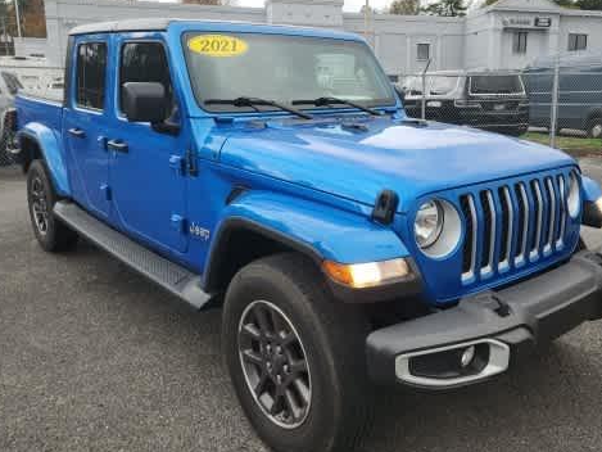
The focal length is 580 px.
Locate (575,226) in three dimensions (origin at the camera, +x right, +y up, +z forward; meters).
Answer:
(1.38, 0.00, 2.89)

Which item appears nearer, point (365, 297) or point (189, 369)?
point (365, 297)

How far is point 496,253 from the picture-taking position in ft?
7.97

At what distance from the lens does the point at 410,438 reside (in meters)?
2.68

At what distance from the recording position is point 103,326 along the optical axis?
3.92 metres

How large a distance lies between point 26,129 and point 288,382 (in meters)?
4.19

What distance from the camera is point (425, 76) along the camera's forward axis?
12009 millimetres

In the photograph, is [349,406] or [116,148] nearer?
[349,406]

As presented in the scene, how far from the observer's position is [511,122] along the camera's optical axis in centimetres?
1258

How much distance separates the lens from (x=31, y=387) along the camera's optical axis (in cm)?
316

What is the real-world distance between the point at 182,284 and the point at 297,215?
1071 mm

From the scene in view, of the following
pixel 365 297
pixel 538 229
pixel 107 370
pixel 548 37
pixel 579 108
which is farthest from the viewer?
pixel 548 37

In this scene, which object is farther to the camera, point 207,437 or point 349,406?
point 207,437

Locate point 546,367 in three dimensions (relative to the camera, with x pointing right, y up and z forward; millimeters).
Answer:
(1387, -801, 3281)

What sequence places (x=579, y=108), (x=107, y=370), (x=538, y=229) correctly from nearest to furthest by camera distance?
1. (x=538, y=229)
2. (x=107, y=370)
3. (x=579, y=108)

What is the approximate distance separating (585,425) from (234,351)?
170 cm

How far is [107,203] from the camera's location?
415cm

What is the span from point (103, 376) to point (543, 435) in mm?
2292

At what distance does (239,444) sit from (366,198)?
1284mm

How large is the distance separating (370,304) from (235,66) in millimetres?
1709

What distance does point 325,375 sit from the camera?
2.20 m

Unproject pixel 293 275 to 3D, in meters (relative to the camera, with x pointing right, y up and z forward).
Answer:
(-0.03, -0.20, 2.35)

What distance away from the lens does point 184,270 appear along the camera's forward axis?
338 centimetres
